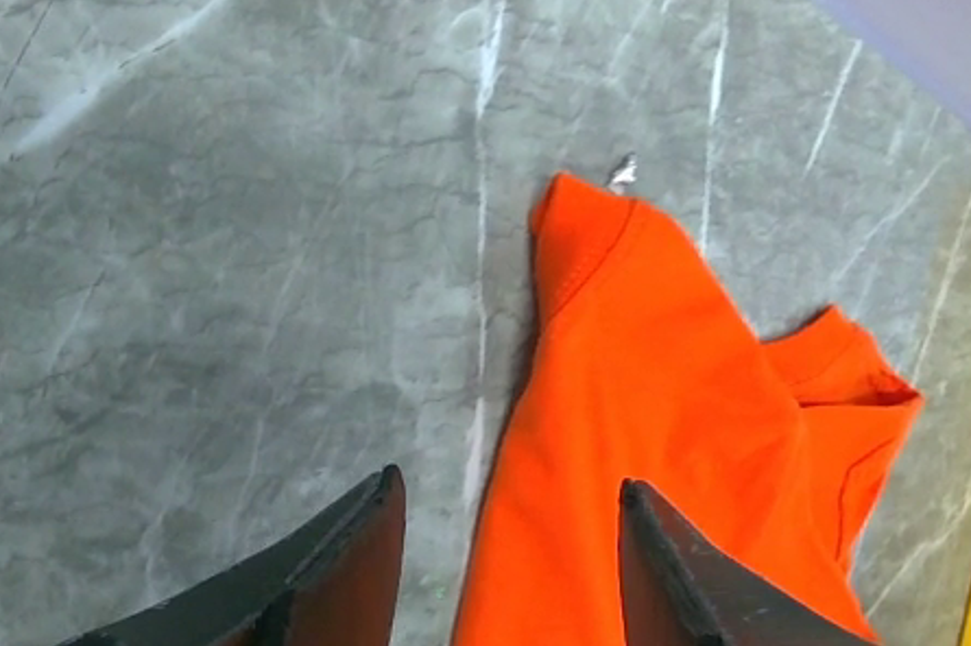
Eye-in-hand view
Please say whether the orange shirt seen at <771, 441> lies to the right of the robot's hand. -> yes
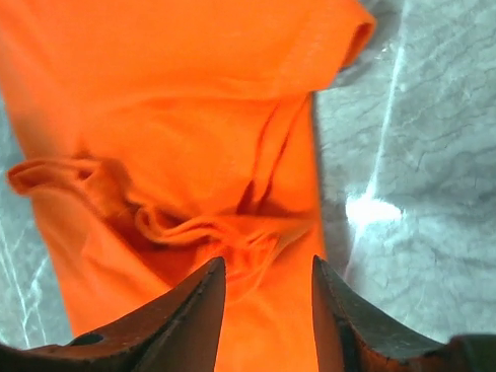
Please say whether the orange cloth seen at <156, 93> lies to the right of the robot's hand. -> no
